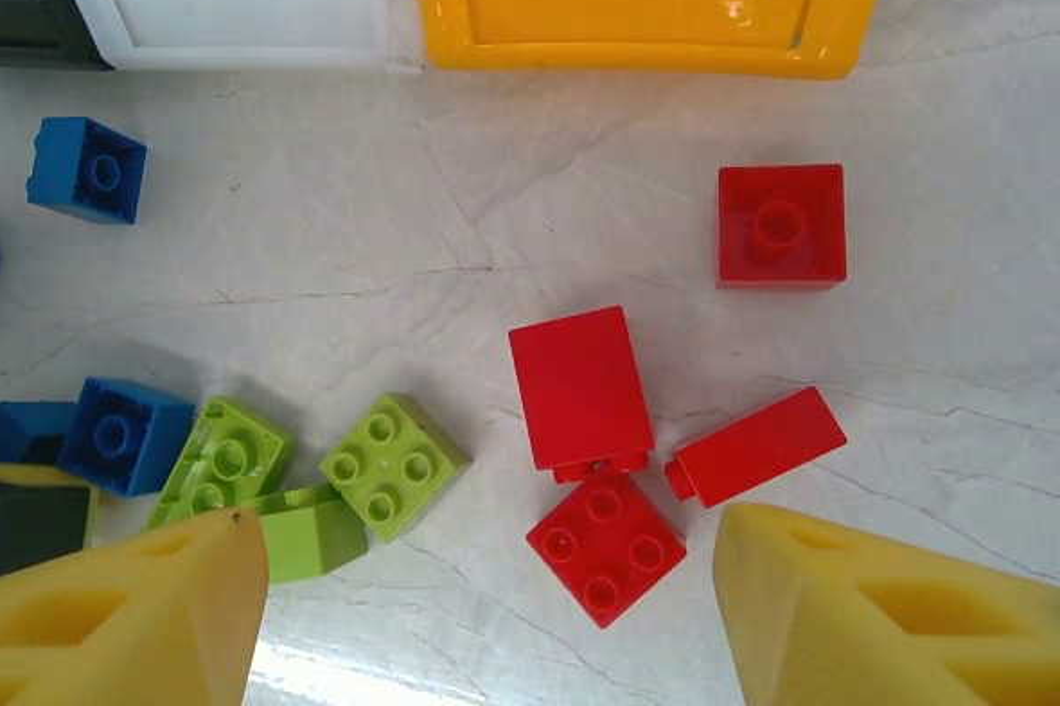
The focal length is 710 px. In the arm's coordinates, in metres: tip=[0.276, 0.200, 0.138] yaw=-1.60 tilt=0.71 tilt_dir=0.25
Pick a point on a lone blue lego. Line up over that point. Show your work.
Lone blue lego: at (87, 167)
Spot straight below the gripper: (573, 486)
Gap right in the picture ≈ -0.168 m
Gap up in the picture ≈ 0.108 m
Picture right, in the arm's axes = (cos(yaw), sin(yaw)) = (cos(-1.60), sin(-1.60)) = (-0.029, -1.000)
Picture up, in the arm's axes = (-sin(yaw), cos(yaw)) = (1.000, -0.029)
Move = gap right × picture right + gap up × picture up = -0.168 × (-0.029, -1.000) + 0.108 × (1.000, -0.029) = (0.113, 0.165) m
Goal = tip + move = (0.276, 0.200) + (0.113, 0.165) = (0.389, 0.365) m
Distance to move = √(0.113² + 0.165²) = 0.200 m
Lined up before moving (within 0.02 m)? 0.200 ≥ 0.02, so no
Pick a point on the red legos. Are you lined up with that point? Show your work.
Red legos: at (581, 388)
Spot straight below the gripper: (573, 486)
Gap right in the picture ≈ 0.003 m
Gap up in the picture ≈ 0.026 m
Picture right, in the arm's axes = (cos(yaw), sin(yaw)) = (cos(-1.60), sin(-1.60)) = (-0.029, -1.000)
Picture up, in the arm's axes = (-sin(yaw), cos(yaw)) = (1.000, -0.029)
Move = gap right × picture right + gap up × picture up = 0.003 × (-0.029, -1.000) + 0.026 × (1.000, -0.029) = (0.026, -0.004) m
Goal = tip + move = (0.276, 0.200) + (0.026, -0.004) = (0.302, 0.196) m
Distance to move = √(0.026² + (-0.004)²) = 0.026 m
Lined up (within 0.02 m)? 0.026 ≥ 0.02, so no
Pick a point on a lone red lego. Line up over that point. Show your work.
Lone red lego: at (782, 225)
Spot straight below the gripper: (573, 486)
Gap right in the picture ≈ 0.059 m
Gap up in the picture ≈ 0.069 m
Picture right, in the arm's axes = (cos(yaw), sin(yaw)) = (cos(-1.60), sin(-1.60)) = (-0.029, -1.000)
Picture up, in the arm's axes = (-sin(yaw), cos(yaw)) = (1.000, -0.029)
Move = gap right × picture right + gap up × picture up = 0.059 × (-0.029, -1.000) + 0.069 × (1.000, -0.029) = (0.067, -0.061) m
Goal = tip + move = (0.276, 0.200) + (0.067, -0.061) = (0.343, 0.139) m
Distance to move = √(0.067² + (-0.061)²) = 0.091 m
Lined up before moving (within 0.02 m)? 0.091 ≥ 0.02, so no
